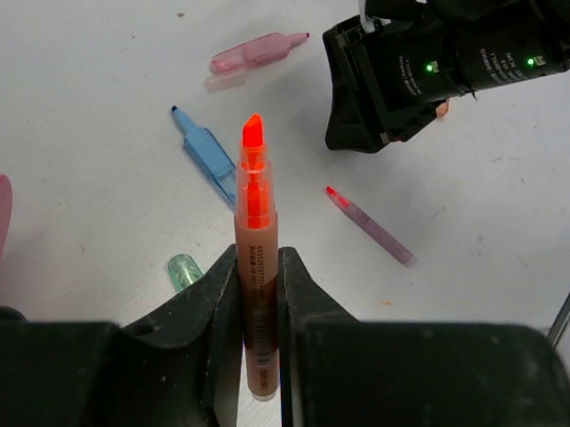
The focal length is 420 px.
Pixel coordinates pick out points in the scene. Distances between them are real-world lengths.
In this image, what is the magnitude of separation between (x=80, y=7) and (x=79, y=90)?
0.301 ft

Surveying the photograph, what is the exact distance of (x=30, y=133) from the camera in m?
0.333

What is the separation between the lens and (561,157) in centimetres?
49.0

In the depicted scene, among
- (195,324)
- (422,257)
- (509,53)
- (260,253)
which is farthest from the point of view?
(422,257)

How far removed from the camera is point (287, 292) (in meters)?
0.099

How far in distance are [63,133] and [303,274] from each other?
30.8cm

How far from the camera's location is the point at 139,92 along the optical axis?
1.219ft

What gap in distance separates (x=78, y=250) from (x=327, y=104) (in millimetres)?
269

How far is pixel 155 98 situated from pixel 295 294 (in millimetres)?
326

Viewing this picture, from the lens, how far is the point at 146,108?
0.368 meters

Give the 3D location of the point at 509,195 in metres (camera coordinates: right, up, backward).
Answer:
(0.242, 0.019, -0.449)

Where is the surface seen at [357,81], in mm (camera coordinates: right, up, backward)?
(54, 98, -307)

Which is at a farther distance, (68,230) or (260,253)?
(68,230)

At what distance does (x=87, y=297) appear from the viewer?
0.305 meters

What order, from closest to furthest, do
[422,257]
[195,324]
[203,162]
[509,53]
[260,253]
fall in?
[195,324]
[260,253]
[509,53]
[203,162]
[422,257]

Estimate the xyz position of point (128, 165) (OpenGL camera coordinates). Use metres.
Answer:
(-0.132, 0.041, -0.347)

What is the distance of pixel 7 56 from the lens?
34.9cm

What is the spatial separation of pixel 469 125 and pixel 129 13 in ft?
1.242

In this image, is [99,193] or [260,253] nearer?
[260,253]

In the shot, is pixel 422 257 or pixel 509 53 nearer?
pixel 509 53

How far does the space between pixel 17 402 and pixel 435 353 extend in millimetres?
32

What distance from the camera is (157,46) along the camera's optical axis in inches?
15.43

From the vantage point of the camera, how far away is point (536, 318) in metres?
0.406
